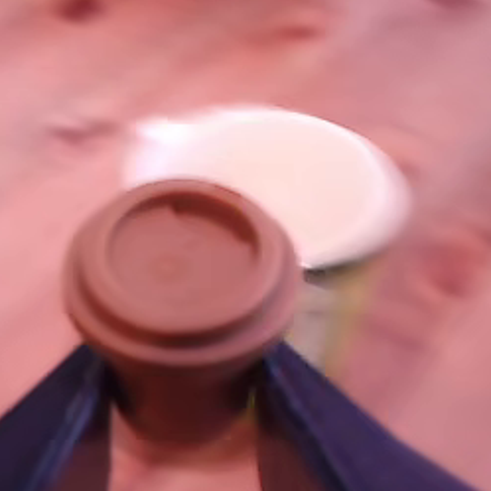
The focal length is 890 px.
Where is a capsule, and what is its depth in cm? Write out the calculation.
Pixel: (182, 275)
Edges: (118, 404), (229, 190)
Size in pixels = sqrt((229 - 118)**2 + (404 - 190)**2) = 241 px
Actual size ~ 3.3 cm
Distance = focal length * actual size / size in pixels = 890 * 3.3 / 241 = 12.2 cm
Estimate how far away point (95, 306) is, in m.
0.109
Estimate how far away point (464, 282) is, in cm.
35.8
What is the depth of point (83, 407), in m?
0.103
